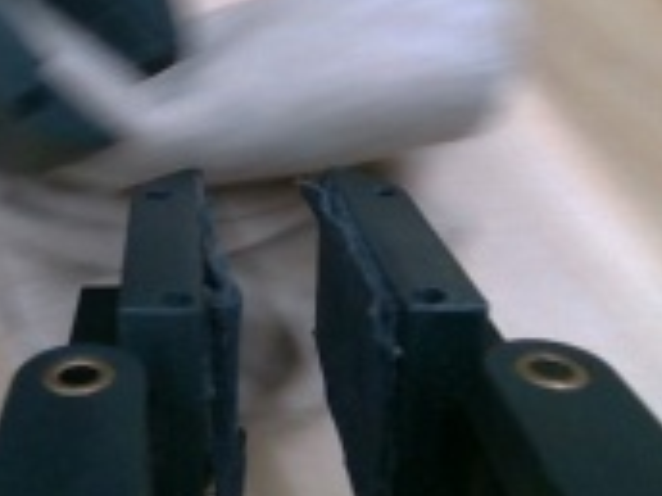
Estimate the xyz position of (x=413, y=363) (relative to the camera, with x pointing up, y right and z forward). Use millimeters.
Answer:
(-10, 7, 73)

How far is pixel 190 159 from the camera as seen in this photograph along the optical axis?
0.317 feet

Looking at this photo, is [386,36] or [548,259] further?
[548,259]

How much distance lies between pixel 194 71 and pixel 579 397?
5.8 cm

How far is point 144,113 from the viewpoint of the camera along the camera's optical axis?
0.096 metres

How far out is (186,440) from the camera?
6.9 centimetres

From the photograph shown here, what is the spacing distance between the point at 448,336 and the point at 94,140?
0.148ft

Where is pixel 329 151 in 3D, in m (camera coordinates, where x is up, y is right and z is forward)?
(0.011, 0.000, 0.093)

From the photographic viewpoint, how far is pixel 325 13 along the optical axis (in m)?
0.094

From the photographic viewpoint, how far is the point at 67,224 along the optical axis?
0.099m

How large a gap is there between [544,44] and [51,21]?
103mm

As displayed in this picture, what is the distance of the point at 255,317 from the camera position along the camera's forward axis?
0.110 meters

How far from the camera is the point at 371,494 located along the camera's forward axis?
80 millimetres

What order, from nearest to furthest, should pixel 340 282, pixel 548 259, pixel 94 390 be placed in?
pixel 94 390 → pixel 340 282 → pixel 548 259

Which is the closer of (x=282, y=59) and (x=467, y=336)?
(x=467, y=336)

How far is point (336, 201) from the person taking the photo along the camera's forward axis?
0.090 meters

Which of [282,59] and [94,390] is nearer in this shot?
[94,390]

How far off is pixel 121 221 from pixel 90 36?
2.4cm

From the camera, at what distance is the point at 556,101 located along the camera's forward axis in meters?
0.164

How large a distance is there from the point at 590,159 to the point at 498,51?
7.5 centimetres

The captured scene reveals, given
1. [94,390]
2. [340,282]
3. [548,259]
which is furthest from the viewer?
[548,259]

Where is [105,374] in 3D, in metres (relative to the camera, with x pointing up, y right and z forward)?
(-0.010, -0.017, 0.063)
